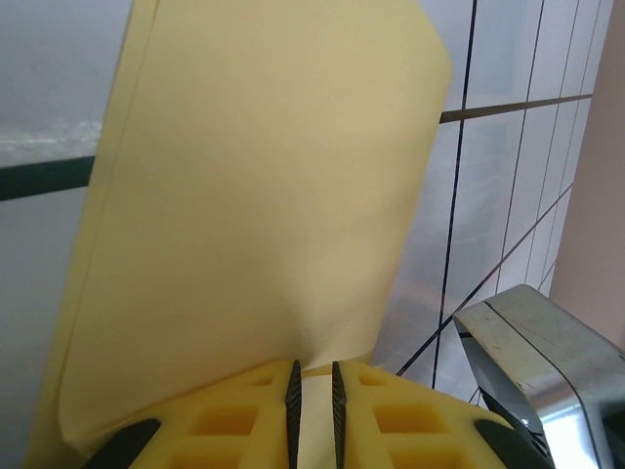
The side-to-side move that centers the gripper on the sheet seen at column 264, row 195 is 0.4 in to the left.
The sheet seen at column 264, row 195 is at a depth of 3.1 in.
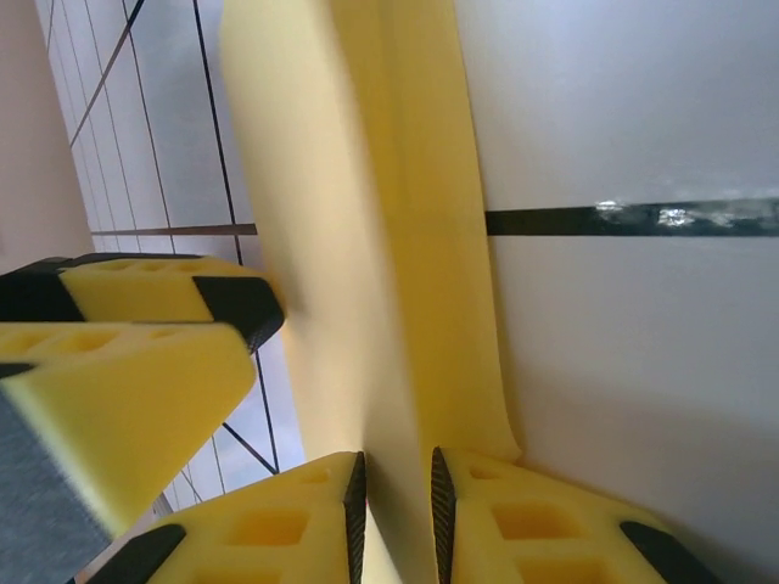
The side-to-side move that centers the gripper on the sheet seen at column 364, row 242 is 0.3 in to the left.
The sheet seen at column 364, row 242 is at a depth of 3.5 in.
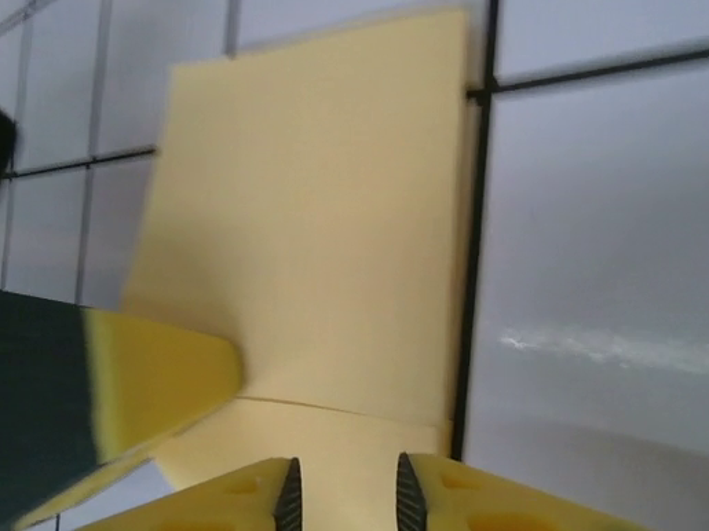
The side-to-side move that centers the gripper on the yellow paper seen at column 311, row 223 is 0.4 in to the left.
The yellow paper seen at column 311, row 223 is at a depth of 6.0 in.
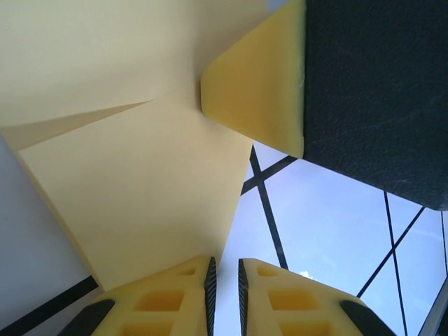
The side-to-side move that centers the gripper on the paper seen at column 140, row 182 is 1.0 in to the left.
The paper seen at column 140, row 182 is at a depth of 3.1 in.
